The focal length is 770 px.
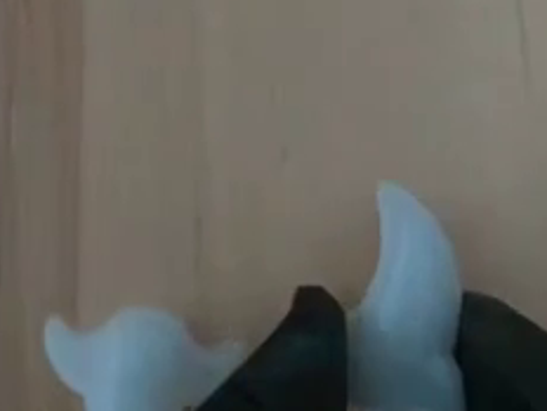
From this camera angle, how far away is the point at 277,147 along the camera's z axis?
0.367ft

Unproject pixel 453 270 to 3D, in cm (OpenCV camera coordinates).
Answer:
(2.5, 0.9, 10.2)

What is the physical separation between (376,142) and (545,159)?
0.02 m

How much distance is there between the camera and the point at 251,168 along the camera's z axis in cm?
11.2

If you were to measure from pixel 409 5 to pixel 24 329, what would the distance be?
0.07 meters

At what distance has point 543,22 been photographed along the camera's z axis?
4.27 inches

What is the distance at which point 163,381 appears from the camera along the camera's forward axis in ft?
0.34

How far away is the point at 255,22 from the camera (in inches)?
4.55

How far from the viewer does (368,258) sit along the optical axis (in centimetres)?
10.8

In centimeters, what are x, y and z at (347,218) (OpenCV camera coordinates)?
(1.1, 0.2, 10.9)

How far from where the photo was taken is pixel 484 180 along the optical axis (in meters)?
0.11

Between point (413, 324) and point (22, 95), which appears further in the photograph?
point (22, 95)

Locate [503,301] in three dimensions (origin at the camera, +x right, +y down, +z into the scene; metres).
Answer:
(0.030, 0.013, 0.098)

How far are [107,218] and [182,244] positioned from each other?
1.2cm

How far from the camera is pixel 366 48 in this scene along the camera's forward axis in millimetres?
112

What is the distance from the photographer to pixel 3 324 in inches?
4.61

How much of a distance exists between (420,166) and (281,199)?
0.02 metres
